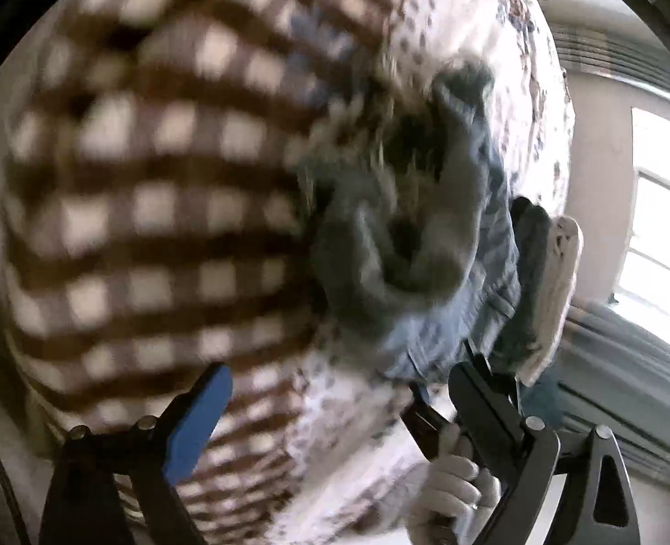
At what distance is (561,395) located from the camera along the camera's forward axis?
1.358 metres

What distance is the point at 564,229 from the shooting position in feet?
1.292

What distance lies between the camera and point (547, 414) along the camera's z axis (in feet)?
3.408

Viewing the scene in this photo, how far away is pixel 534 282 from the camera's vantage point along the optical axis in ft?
1.537

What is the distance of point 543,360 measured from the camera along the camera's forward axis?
45.0 centimetres

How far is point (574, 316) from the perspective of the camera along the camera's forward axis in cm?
134.1

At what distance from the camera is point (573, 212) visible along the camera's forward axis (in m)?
1.375

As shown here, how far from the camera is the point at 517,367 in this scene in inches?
19.83
